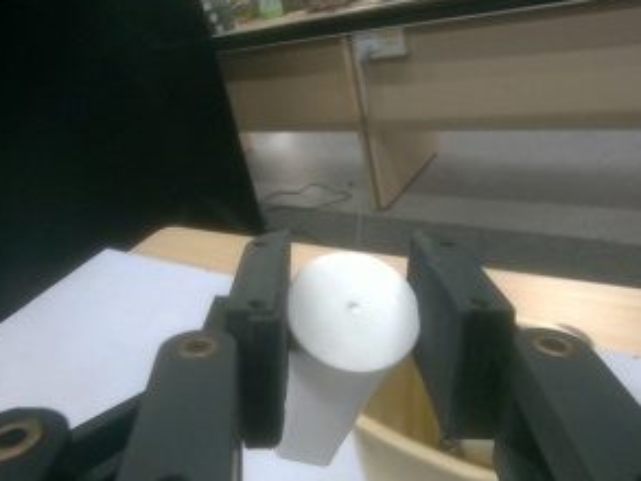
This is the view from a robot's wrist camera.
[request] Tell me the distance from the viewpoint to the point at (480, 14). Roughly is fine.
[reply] 122 cm
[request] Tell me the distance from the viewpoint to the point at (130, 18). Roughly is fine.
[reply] 128 cm
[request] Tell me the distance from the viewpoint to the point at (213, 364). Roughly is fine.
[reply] 6 cm
